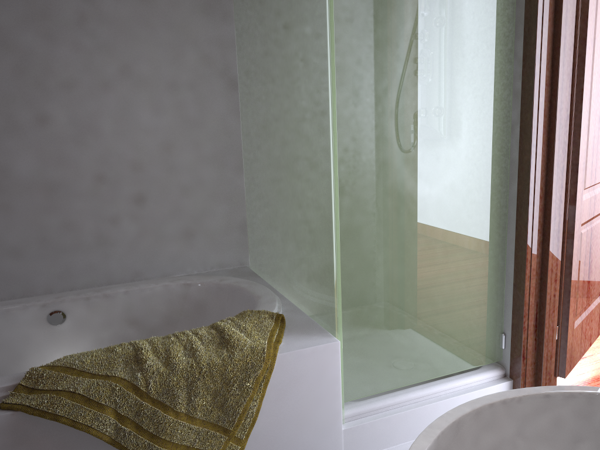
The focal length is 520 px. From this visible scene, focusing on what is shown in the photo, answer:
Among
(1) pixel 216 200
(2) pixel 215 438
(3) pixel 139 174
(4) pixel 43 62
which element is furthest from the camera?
(1) pixel 216 200

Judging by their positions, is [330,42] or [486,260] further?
[486,260]

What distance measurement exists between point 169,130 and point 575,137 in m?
1.69

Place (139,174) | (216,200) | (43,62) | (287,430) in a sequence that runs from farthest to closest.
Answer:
(216,200) → (139,174) → (43,62) → (287,430)

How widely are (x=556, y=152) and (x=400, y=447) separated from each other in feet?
3.92

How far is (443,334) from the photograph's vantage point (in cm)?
196

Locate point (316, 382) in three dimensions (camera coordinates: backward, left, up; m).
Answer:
(-1.70, -0.05, -0.52)

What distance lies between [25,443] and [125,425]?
0.25m

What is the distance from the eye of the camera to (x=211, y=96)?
2453 millimetres

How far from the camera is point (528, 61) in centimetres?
181

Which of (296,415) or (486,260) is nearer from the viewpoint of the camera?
(296,415)

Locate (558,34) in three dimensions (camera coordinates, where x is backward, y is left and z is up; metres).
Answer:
(-1.78, -0.88, 0.65)

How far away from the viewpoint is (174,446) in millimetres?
1489

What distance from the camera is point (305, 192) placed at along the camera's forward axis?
1872 mm

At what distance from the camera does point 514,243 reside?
1968 millimetres

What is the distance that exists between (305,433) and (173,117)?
1496 mm

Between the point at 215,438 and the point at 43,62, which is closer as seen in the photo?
the point at 215,438

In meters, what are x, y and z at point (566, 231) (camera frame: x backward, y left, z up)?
(-1.94, -0.99, -0.02)

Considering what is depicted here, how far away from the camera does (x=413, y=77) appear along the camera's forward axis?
1.72 metres

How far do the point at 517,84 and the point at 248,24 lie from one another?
1.14 meters

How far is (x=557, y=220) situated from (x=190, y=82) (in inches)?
65.5

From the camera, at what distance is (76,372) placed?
58.1 inches

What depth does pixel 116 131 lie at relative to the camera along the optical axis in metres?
2.32
